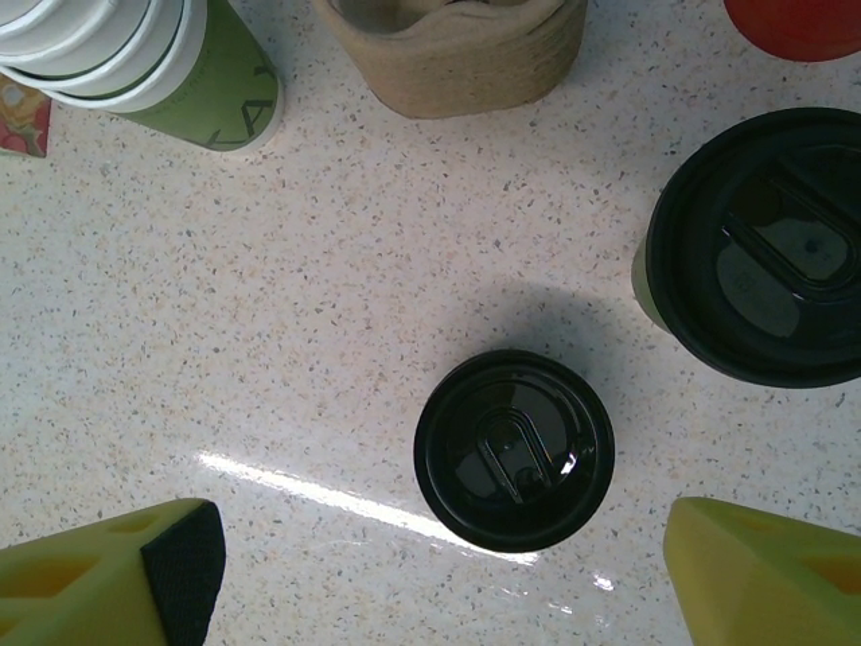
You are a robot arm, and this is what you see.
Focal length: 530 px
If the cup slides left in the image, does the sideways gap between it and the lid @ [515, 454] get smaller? No
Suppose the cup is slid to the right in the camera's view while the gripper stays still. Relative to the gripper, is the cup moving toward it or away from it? Toward it
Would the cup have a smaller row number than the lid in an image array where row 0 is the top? Yes
